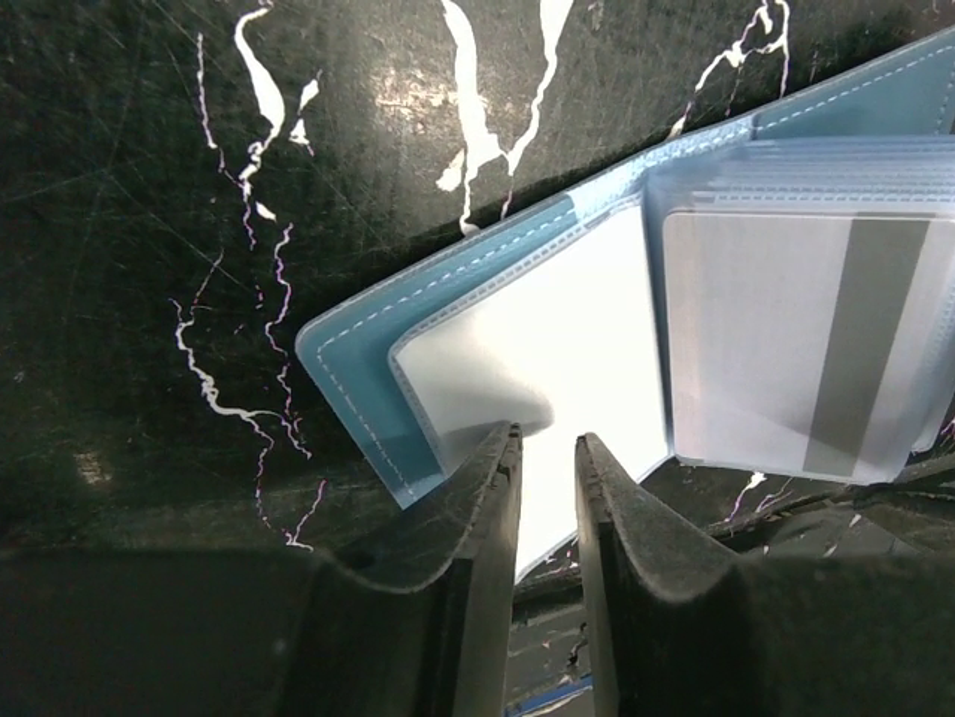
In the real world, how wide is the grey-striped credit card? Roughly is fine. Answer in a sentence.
It measures about 0.05 m.

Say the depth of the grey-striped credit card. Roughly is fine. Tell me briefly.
Maybe 0.13 m.

